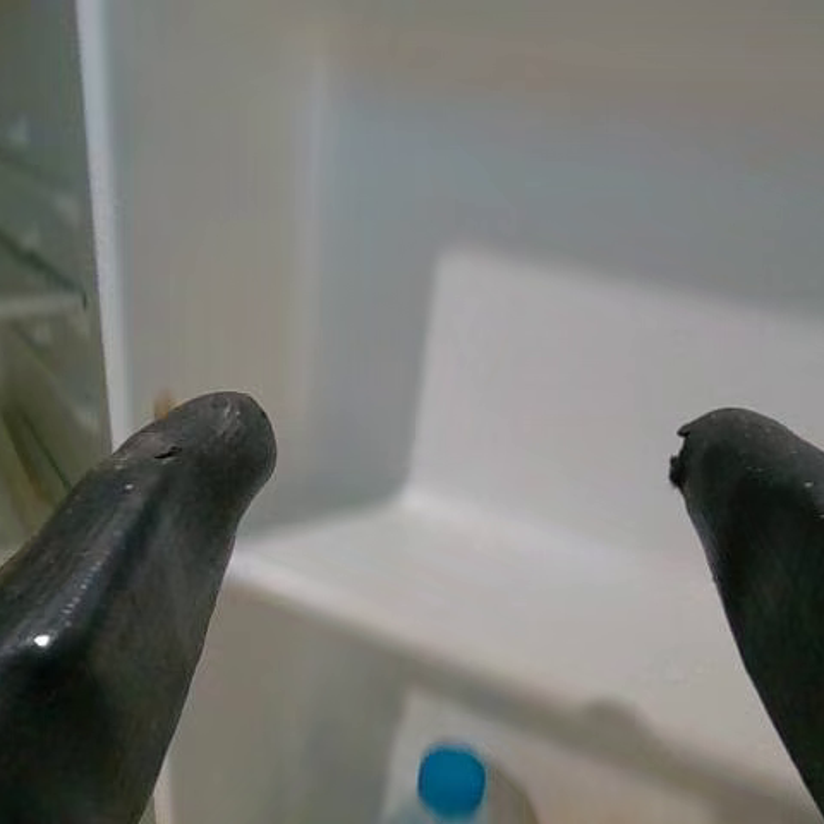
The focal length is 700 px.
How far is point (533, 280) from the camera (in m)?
0.235
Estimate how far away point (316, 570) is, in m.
0.239
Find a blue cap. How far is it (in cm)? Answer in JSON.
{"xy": [452, 771], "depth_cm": 31.2}
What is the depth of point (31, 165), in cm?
41.6
